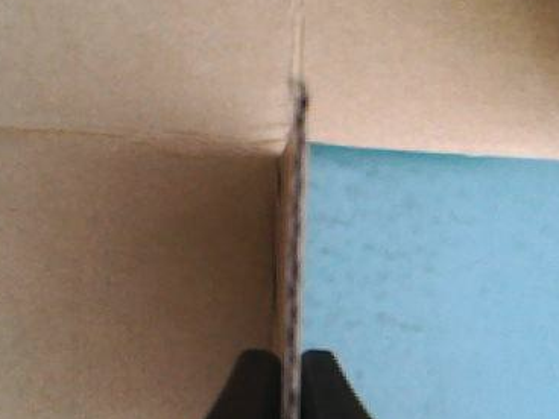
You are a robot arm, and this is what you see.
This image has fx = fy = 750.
Of the point at column 418, row 47 and the point at column 344, row 384, which one is farther from the camera? Reply in plain English. Between the point at column 344, row 384 and the point at column 418, row 47, the one lying at greater depth is the point at column 418, row 47.
Depth to the point at column 20, row 278, please. Reply in plain English. The camera is separated from the point at column 20, row 278 by 18.2 cm.
Tell me how far it is between the point at column 82, row 0 and the point at column 418, row 47. Reply in plain English. The point at column 82, row 0 and the point at column 418, row 47 sit about 8.9 cm from each other.
Tell me the distance from the viewpoint to the point at column 85, row 308. Reply in plain English. The depth of the point at column 85, row 308 is 18.6 cm.
How far off is the point at column 82, row 0 from whoever took this picture? Reply in plain English. The point at column 82, row 0 is at a depth of 18.3 cm.
Determine the distance from the point at column 322, row 67 to the point at column 20, row 278. Reply in plain English. Between the point at column 322, row 67 and the point at column 20, row 278, the distance is 9.4 cm.
How far does the point at column 322, row 67 lie from the point of view of this shot? Reply in plain English. The camera is separated from the point at column 322, row 67 by 19.9 cm.
